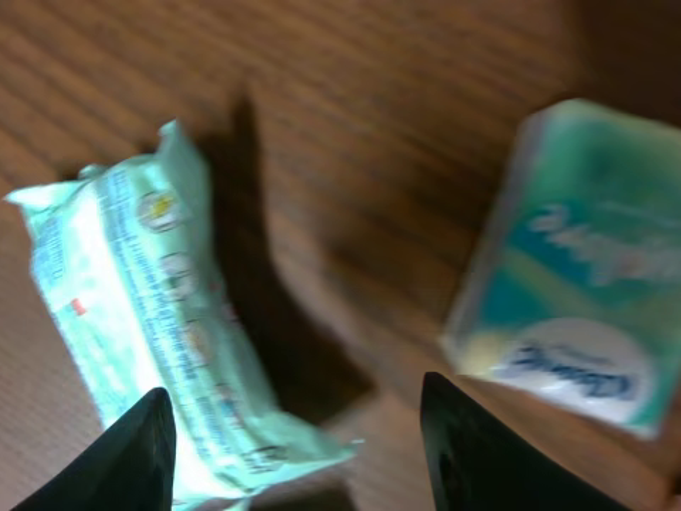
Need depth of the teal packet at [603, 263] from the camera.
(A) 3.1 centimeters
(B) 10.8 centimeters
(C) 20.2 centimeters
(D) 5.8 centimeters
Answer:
B
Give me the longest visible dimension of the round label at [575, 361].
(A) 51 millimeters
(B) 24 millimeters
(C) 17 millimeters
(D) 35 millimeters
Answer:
D
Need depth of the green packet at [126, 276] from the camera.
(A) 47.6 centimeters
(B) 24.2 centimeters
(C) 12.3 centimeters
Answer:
C
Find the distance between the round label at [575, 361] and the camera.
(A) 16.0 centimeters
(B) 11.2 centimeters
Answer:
B
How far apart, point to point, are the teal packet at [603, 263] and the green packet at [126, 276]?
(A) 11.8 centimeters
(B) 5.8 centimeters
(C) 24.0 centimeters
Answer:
A
